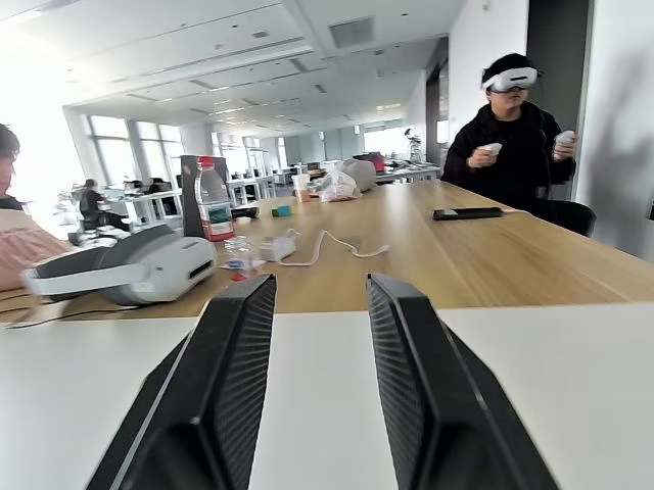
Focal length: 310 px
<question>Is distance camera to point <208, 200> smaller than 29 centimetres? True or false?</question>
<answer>False.</answer>
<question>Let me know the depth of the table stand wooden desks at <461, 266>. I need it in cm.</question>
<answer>47.5 centimetres.</answer>
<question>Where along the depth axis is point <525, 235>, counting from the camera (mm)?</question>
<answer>583 millimetres.</answer>
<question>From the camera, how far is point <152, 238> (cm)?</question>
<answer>48.2 centimetres.</answer>
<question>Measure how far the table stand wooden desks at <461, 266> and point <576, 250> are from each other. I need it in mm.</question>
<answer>179 millimetres.</answer>
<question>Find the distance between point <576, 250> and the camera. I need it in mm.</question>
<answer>476 millimetres.</answer>
